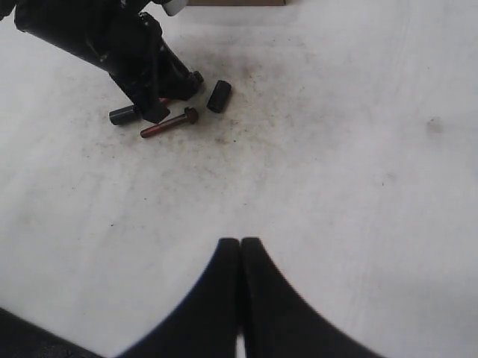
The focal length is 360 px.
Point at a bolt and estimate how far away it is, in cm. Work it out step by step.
Pixel: (191, 115)
Edges: (142, 130), (197, 113)
Size in pixels = √((197 - 142)² + (130 - 113)²) = 58 px
True size ≈ 7.2 cm
Distance from the camera = focal length · true size / size in pixels = 360 · 7.2 / 58 = 44.7 cm
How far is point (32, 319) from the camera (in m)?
0.41
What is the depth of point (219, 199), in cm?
38.7
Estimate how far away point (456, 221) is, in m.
0.32
